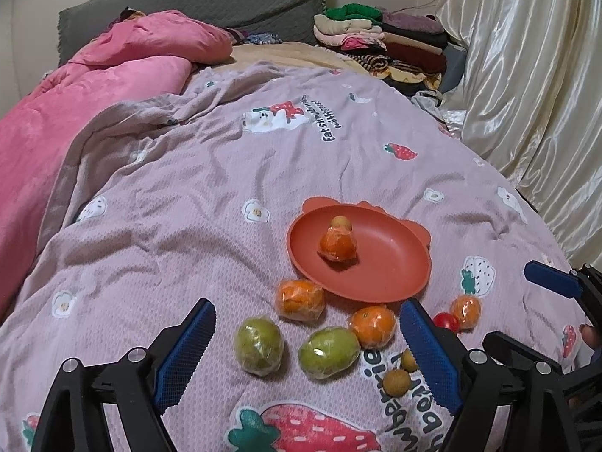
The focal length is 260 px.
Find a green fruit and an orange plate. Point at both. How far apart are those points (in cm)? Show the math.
Green fruit: pixel (328, 352), depth ~ 19.0 cm
Orange plate: pixel (392, 269), depth ~ 27.9 cm
Gap in the image plane ~ 9.5 cm
Depth gap = 27.9 - 19.0 = 8.9 cm
Distance = sqrt(gap in the image plane**2 + depth gap**2) = sqrt(9.5**2 + 8.9**2) = 13.0 cm
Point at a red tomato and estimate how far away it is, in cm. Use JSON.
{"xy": [449, 321], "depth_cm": 22.6}
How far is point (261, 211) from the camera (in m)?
0.300
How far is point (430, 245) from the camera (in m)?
0.297
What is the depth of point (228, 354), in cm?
19.4
